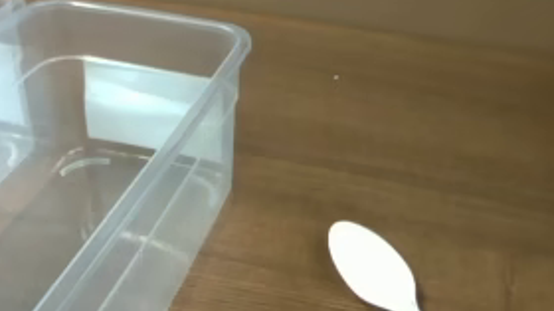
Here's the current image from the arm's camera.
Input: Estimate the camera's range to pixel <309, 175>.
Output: 16.2in.
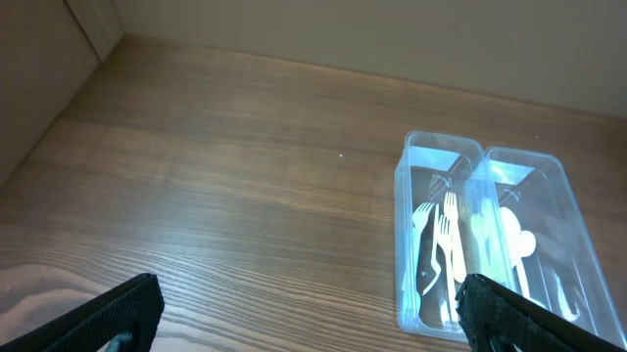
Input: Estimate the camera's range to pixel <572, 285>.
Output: 19.0in.
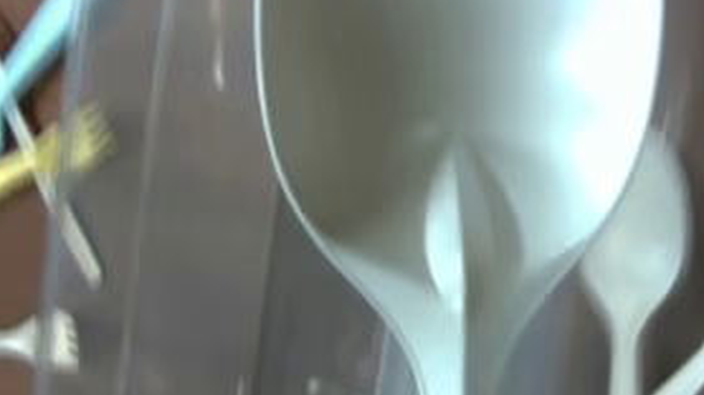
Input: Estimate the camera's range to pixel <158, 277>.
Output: 14.7in.
